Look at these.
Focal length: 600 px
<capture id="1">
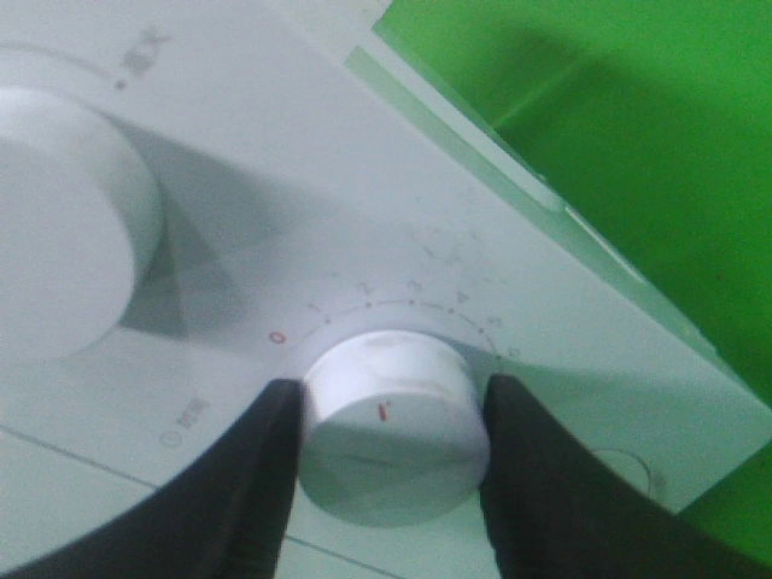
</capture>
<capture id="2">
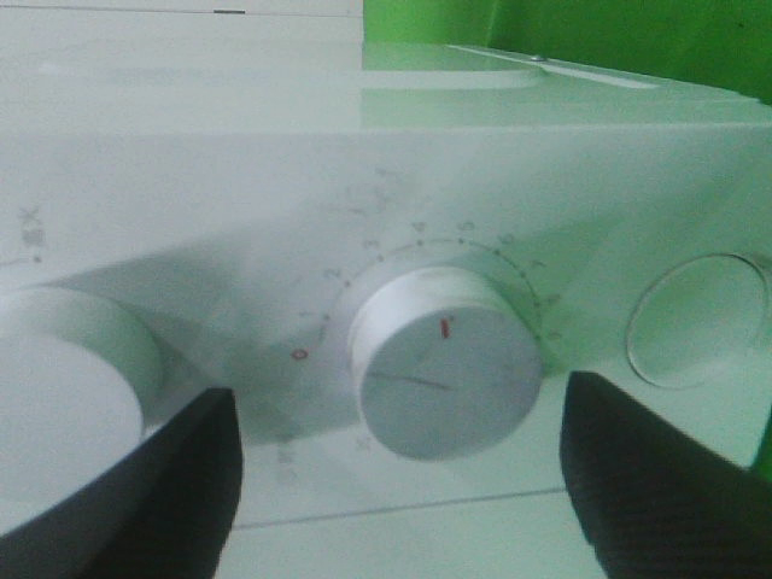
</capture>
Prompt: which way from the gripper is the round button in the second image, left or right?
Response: right

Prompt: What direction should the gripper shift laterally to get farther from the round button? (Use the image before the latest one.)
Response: right

